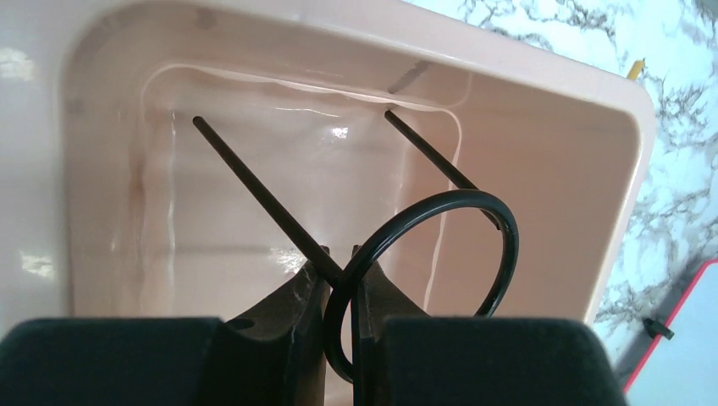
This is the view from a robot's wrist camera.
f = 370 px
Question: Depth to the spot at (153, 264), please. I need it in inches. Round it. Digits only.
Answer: 8

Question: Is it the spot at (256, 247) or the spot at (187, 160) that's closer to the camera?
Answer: spot at (187, 160)

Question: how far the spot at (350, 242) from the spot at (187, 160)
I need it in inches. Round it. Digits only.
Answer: 5

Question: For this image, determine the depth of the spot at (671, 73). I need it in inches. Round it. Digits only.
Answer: 16

